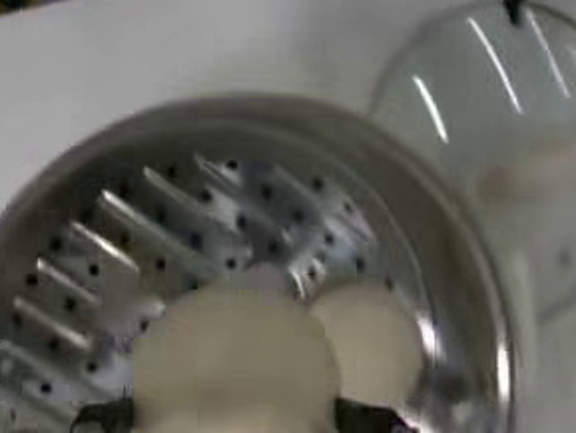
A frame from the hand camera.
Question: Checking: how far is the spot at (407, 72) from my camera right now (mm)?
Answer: 573 millimeters.

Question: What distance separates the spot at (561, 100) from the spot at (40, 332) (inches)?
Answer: 19.6 inches.

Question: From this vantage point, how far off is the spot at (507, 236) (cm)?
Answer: 60.5 centimeters.

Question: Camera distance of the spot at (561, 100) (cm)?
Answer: 62.7 centimeters.

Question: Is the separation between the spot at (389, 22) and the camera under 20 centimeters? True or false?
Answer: False.

